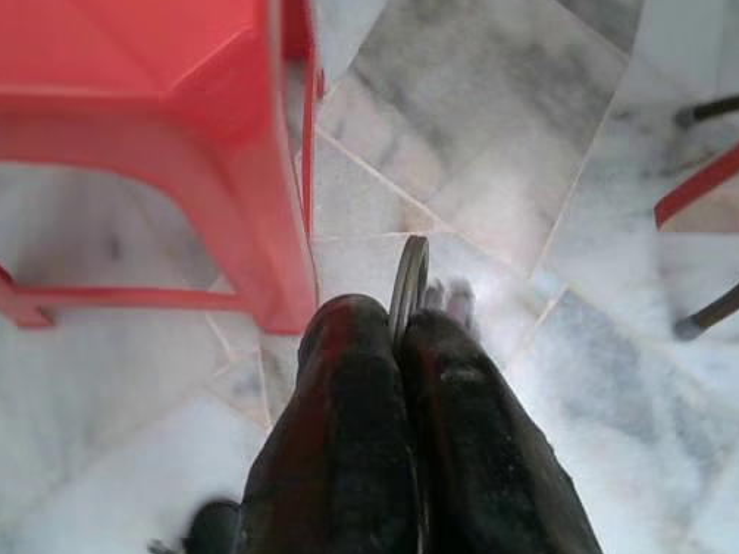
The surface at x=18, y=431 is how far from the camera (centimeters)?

about 61.2 cm

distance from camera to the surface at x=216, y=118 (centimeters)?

about 25.3 cm

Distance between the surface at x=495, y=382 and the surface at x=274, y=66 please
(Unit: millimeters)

about 241 mm

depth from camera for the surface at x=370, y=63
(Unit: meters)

about 0.753 m

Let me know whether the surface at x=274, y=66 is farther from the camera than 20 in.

no

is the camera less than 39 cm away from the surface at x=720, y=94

no

